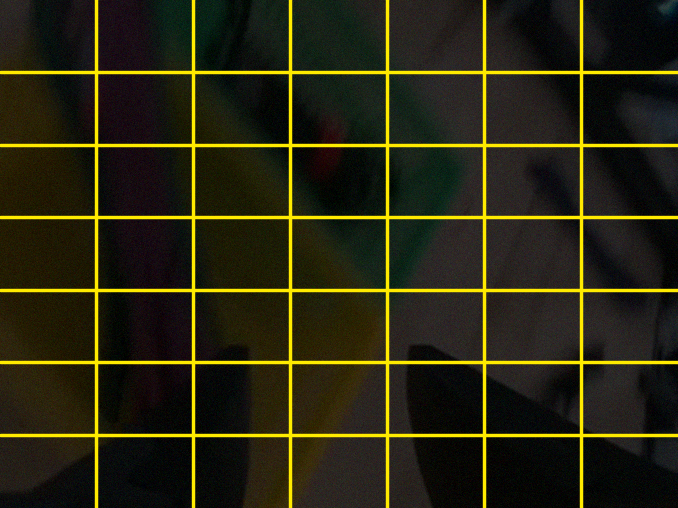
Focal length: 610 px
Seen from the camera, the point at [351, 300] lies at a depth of 9 inches.
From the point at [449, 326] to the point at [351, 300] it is 6 inches.
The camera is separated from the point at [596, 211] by 23 inches.
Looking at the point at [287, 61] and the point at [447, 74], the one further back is the point at [447, 74].
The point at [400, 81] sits 12 inches from the camera.
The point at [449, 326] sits 14 inches from the camera.
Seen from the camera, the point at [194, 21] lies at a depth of 10 inches.
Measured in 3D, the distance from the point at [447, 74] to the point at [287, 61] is 8 inches.
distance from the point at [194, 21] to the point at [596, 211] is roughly 17 inches
